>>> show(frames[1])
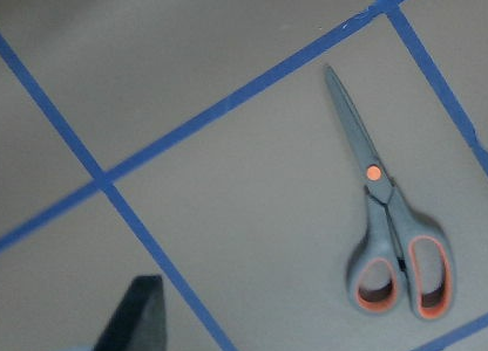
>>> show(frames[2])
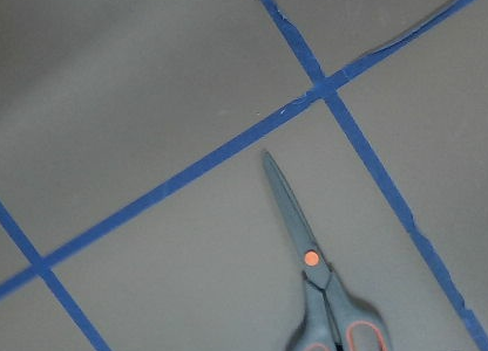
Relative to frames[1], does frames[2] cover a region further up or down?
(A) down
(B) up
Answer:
(B) up
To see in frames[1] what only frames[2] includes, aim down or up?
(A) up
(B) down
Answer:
(A) up
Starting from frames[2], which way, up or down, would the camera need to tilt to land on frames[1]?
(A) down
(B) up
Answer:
(A) down
